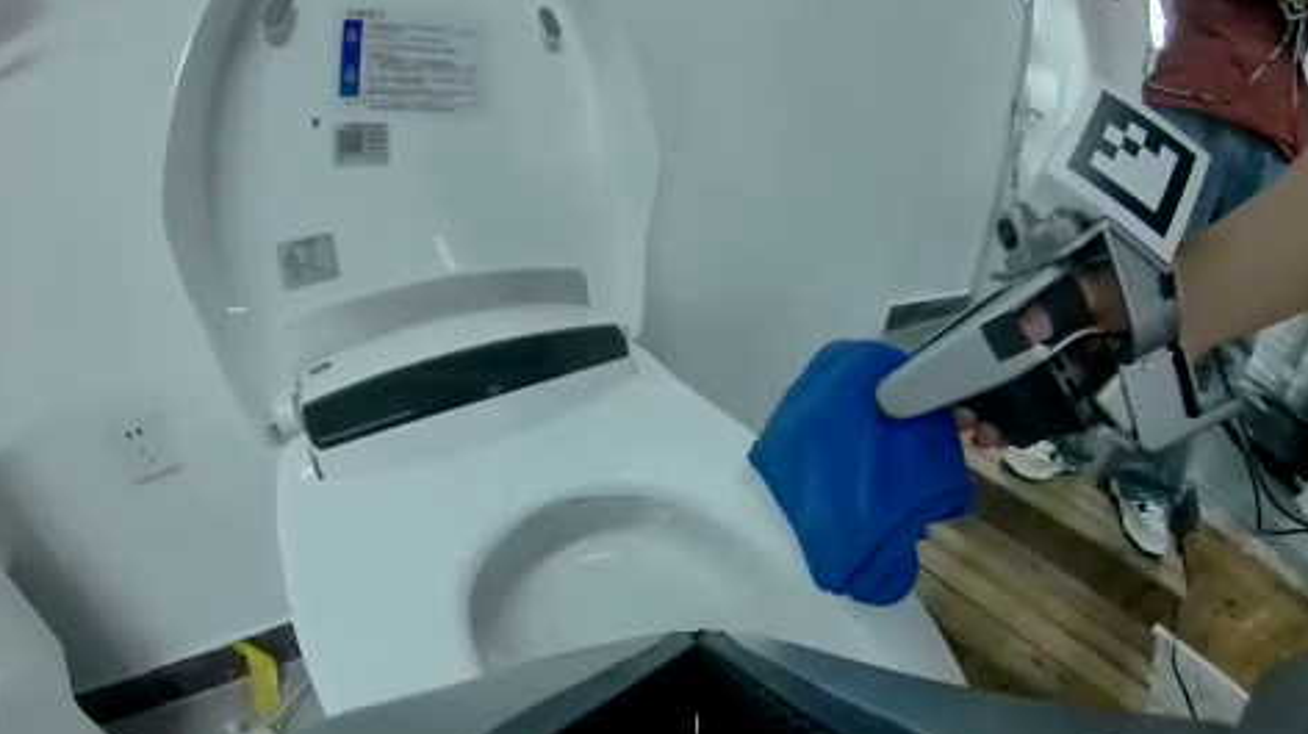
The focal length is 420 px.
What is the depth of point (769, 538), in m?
0.321
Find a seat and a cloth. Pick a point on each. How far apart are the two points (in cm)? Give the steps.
Seat: pixel (453, 516), depth ≈ 28.4 cm
Cloth: pixel (860, 475), depth ≈ 20.8 cm
Offset across the image ≈ 26.9 cm
Depth offset = 28.4 − 20.8 = 7.6 cm
Straight-line distance = √(offset across the image² + depth offset²) = √(26.9² + 7.6²) = 28.0 cm
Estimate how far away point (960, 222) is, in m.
1.362
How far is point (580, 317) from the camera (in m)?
0.445
